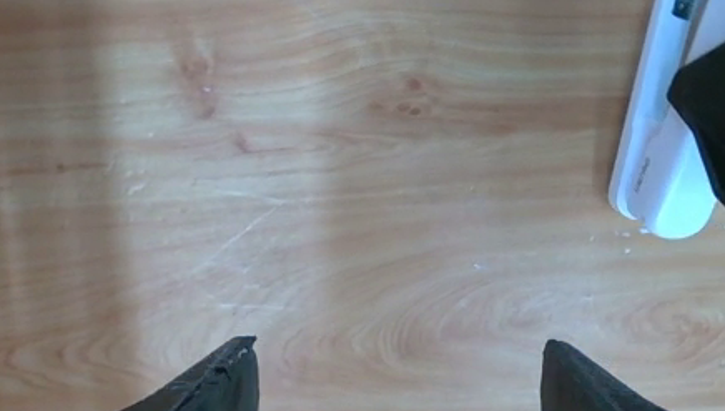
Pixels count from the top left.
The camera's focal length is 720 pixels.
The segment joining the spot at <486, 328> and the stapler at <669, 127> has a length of 11.7 cm.
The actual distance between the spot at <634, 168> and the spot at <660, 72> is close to 4.0 cm.
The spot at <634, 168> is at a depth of 29.9 cm.
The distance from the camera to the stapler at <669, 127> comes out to 27.9 cm.
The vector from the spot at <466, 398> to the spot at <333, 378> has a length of 6.2 cm.
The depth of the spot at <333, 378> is 32.4 cm.
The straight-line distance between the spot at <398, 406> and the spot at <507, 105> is 14.5 cm.
